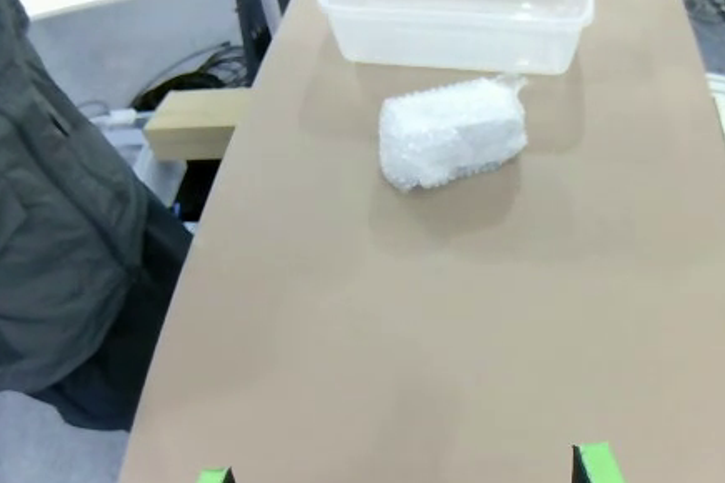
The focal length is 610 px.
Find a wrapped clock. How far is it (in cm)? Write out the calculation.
Location: (449, 139)
Edge pixels: (378, 150), (524, 117)
Size in the image = sqrt((524 - 378)^2 + (150 - 117)^2) = 150 px
Real size: about 15.4 cm
Depth = focal length * real size / size in the image = 610 * 15.4 / 150 = 62.6 cm
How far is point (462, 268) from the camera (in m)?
0.590
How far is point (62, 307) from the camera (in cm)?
61.8
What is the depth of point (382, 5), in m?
0.798
